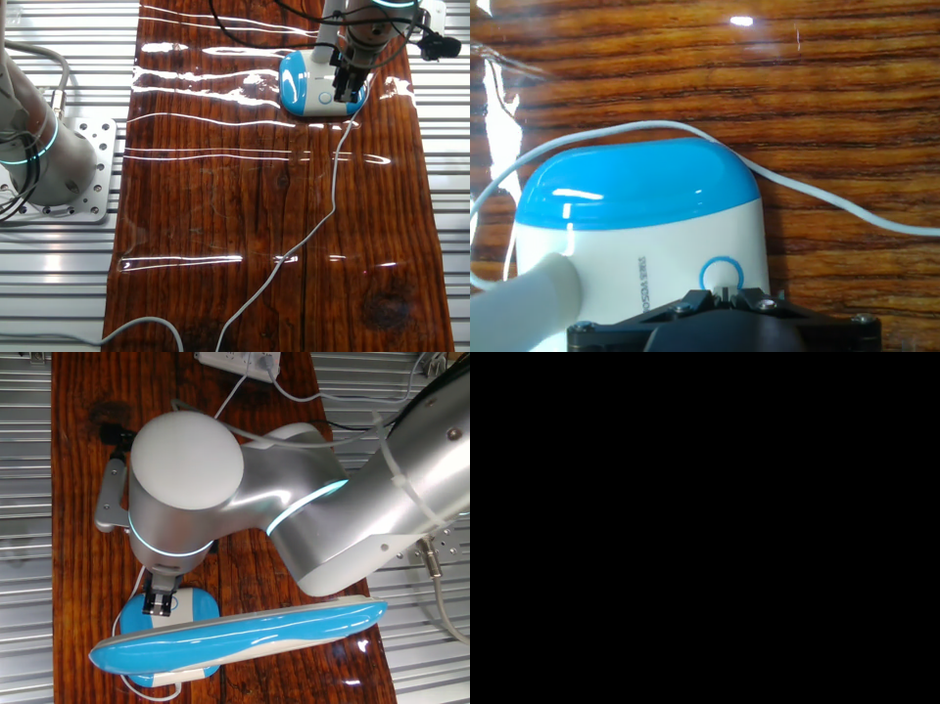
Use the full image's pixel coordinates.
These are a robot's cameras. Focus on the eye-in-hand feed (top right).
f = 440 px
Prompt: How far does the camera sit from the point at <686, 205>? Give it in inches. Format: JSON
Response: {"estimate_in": 10.2}

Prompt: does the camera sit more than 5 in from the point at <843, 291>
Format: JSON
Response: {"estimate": true}

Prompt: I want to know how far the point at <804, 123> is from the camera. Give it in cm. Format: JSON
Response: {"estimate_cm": 28.3}

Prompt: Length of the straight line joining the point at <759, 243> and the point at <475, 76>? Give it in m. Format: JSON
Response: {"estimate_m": 0.222}

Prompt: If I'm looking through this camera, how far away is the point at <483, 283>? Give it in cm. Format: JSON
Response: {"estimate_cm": 27.9}

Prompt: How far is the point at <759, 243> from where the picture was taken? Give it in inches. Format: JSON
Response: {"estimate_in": 10.5}

